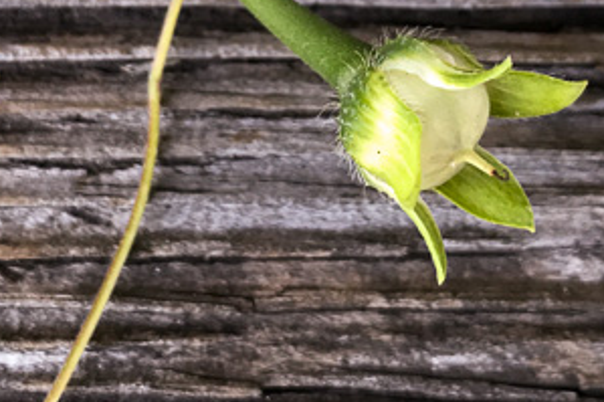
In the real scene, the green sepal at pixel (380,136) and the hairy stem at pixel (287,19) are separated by 17 mm, point to point.
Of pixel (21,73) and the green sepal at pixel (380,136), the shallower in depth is the green sepal at pixel (380,136).
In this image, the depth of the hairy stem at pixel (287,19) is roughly 174 mm.
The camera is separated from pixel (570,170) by 194 mm.
